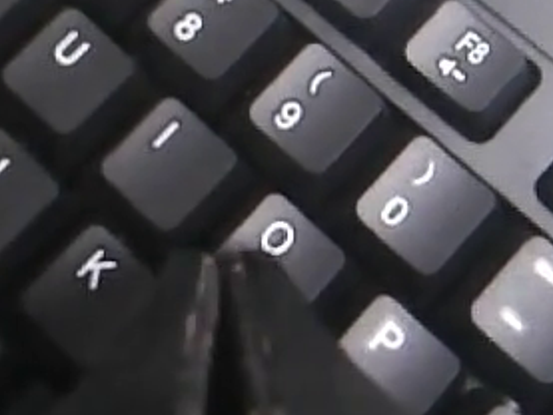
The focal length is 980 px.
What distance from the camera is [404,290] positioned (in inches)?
5.16

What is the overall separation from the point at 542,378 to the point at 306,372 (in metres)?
0.05

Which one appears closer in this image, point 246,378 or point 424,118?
point 246,378

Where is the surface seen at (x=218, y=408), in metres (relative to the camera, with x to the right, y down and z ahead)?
(-0.006, 0.021, 0.106)

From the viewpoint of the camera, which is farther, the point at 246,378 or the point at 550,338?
the point at 550,338

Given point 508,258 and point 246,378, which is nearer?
point 246,378

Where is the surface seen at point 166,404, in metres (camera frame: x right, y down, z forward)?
(-0.009, 0.016, 0.081)

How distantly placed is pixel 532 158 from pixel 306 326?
0.174ft

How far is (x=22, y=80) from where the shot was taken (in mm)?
132

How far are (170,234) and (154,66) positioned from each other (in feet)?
0.08

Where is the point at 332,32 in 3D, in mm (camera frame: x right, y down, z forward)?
(8, -24, 137)

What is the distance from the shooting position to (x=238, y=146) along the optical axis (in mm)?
134

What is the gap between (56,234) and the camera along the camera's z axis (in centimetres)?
13.0

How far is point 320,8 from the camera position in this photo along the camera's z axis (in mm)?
136

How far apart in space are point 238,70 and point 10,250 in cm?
3.9

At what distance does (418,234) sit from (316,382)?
4.8 centimetres

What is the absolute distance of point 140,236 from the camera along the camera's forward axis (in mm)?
130

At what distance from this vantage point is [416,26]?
0.445ft

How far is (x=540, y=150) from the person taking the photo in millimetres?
136

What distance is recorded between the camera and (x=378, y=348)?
128 millimetres
